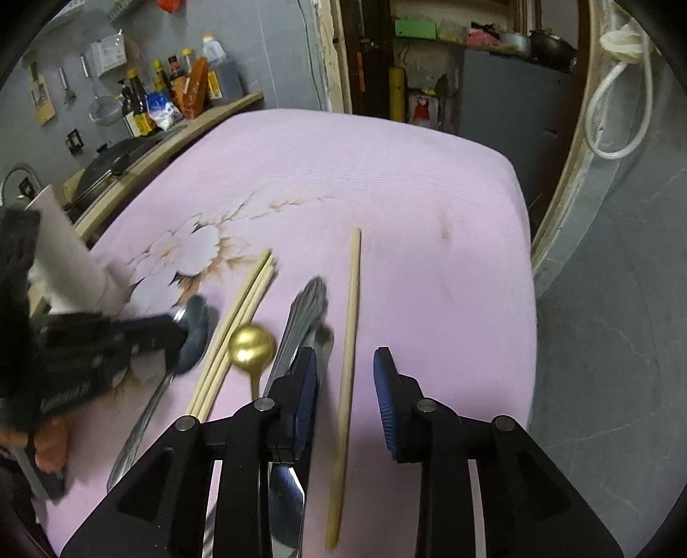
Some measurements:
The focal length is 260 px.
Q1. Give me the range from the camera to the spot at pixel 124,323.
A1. 5.0in

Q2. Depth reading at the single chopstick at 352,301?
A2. 6.0in

